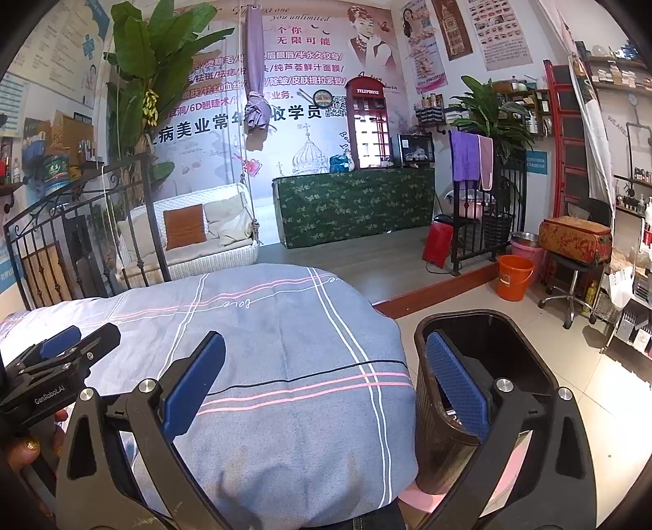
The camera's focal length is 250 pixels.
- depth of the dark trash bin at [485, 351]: 0.43 m
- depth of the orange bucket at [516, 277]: 1.32 m
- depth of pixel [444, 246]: 1.68 m
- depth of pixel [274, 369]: 0.31 m
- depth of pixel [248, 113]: 2.06 m
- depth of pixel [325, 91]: 2.45 m
